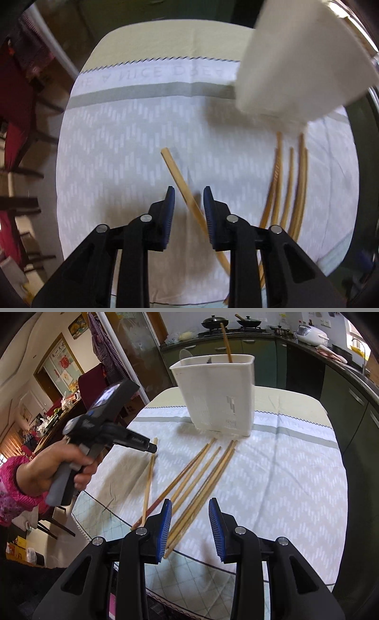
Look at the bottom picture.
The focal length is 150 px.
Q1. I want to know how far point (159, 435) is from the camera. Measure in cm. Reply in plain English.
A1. Depth: 36 centimeters.

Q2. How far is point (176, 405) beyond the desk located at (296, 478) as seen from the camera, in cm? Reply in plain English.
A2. About 23 centimeters.

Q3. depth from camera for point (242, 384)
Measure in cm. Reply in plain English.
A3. I'd estimate 19 centimeters.

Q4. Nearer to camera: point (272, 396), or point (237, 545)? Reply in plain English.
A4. Point (237, 545), it seems.

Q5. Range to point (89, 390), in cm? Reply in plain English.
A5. Around 77 centimeters.

